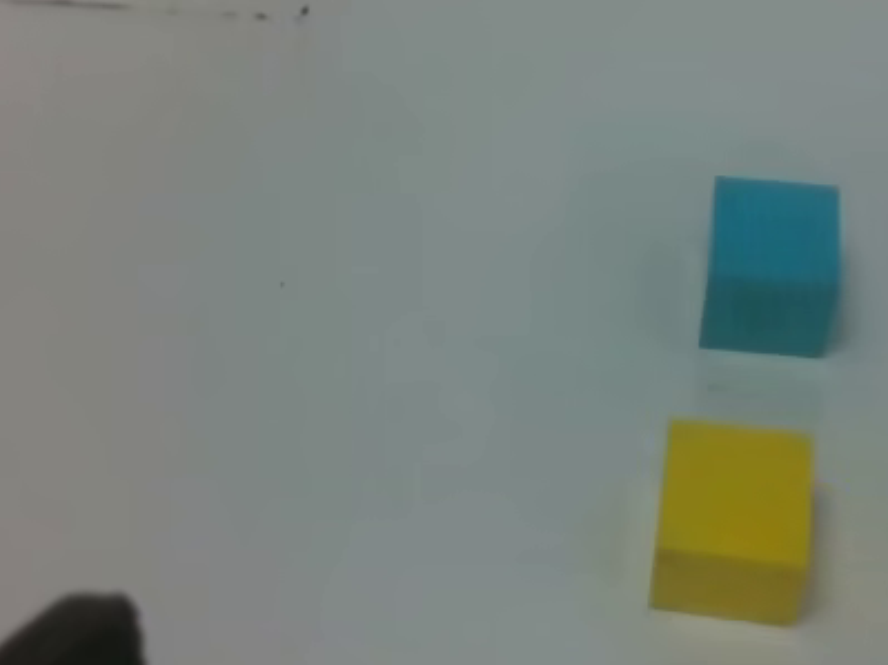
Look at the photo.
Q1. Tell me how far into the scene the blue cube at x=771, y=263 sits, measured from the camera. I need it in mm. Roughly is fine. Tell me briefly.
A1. Roughly 406 mm from the viewpoint.

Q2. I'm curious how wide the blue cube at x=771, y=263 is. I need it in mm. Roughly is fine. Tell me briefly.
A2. Looks like 39 mm.

